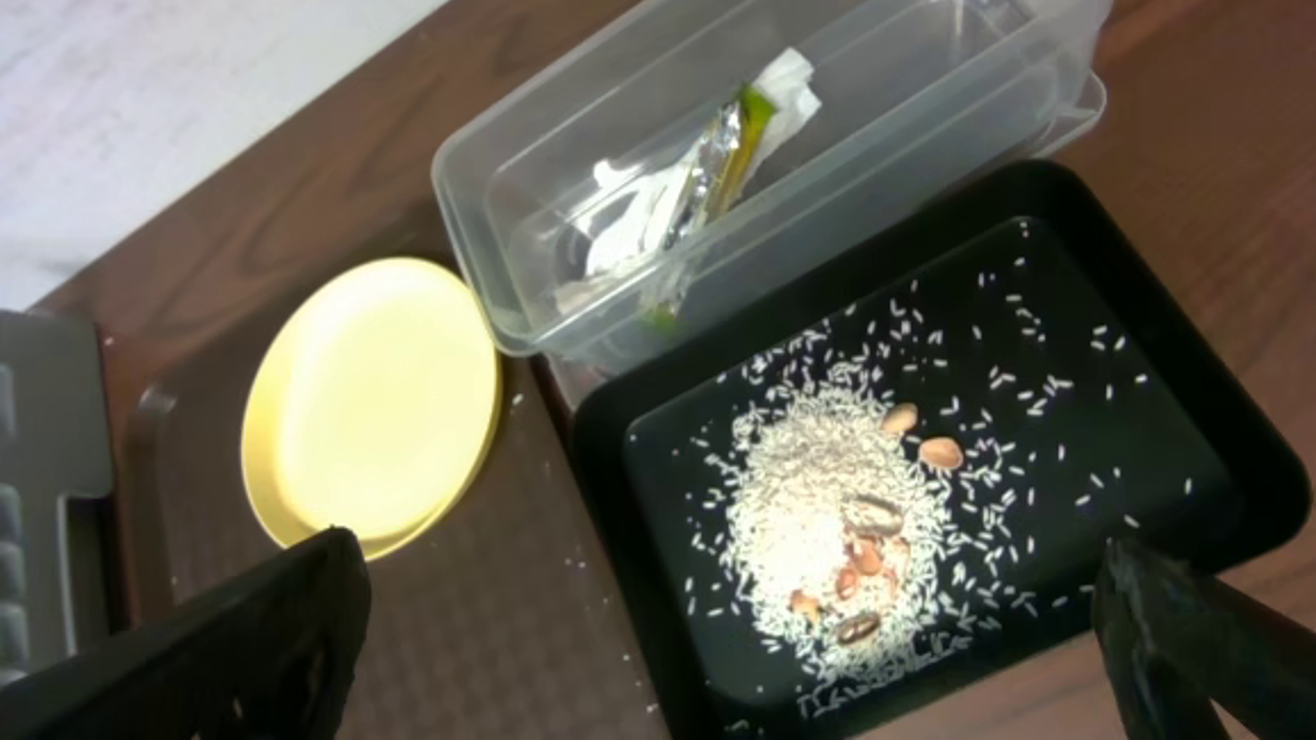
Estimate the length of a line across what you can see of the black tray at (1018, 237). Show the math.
Actual size: about 28.0 cm
Edge pixels: (622, 587), (1197, 332)
Size in the image = sqrt((1197 - 622)^2 + (587 - 332)^2) = 629 px
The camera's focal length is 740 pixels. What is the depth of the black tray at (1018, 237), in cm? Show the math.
Distance = focal length * actual size / size in the image = 740 * 28.0 / 629 = 32.9 cm
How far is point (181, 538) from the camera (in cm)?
47.5
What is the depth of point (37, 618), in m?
0.43
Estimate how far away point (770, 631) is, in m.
0.34
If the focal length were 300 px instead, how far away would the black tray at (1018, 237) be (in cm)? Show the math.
Distance = focal length * actual size / size in the image = 300 * 28.0 / 629 = 13.4 cm
